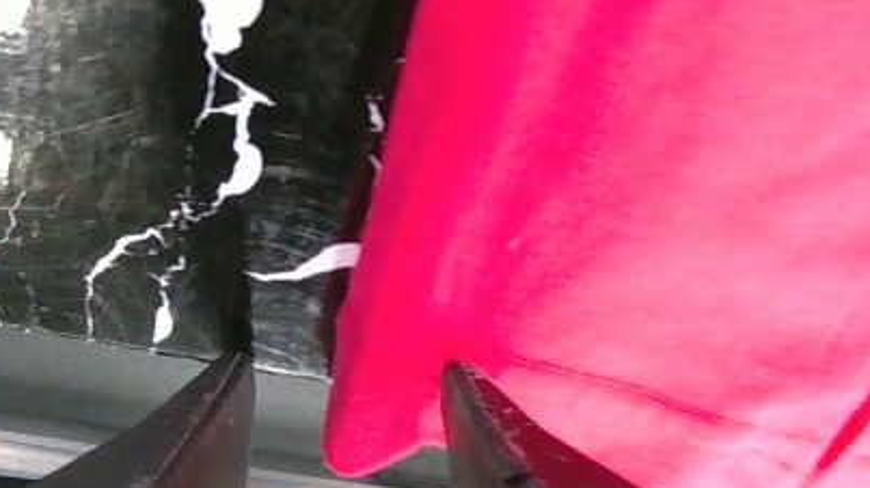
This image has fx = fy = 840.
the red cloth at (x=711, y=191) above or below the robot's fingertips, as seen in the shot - above
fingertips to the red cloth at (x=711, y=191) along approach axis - 20 mm
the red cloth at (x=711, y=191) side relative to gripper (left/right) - right
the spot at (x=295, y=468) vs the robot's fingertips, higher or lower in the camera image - lower
